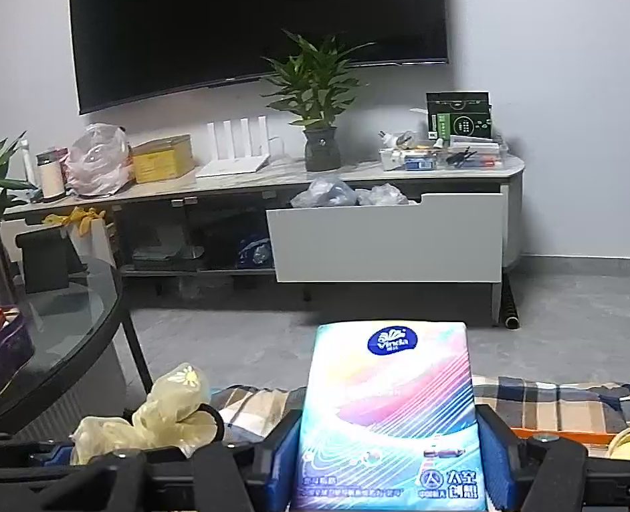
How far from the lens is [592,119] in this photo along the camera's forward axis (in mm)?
1413

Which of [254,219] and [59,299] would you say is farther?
[254,219]

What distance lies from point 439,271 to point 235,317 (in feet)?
2.374

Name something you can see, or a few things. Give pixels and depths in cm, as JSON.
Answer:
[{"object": "tissue pack", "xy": [391, 433], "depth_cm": 11.8}]

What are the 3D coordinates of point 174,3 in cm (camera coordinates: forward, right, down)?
(160.2, -53.3, -91.7)

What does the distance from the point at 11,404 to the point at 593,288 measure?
165.6cm

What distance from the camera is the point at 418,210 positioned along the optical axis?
120.1cm

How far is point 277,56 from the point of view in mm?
1570

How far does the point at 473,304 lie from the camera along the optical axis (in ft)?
4.960

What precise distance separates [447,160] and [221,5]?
37.55 inches

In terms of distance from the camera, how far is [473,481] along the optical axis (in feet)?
0.339

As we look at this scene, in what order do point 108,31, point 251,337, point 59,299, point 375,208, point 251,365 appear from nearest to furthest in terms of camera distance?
point 59,299 → point 375,208 → point 251,365 → point 251,337 → point 108,31

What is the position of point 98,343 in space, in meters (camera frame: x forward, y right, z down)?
(0.654, -0.310, 0.117)

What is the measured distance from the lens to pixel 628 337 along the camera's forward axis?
47.48 inches

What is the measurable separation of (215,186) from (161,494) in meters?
1.444

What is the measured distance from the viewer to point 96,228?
1574mm

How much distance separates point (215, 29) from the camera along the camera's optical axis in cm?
159.5

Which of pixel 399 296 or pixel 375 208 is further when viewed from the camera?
pixel 399 296
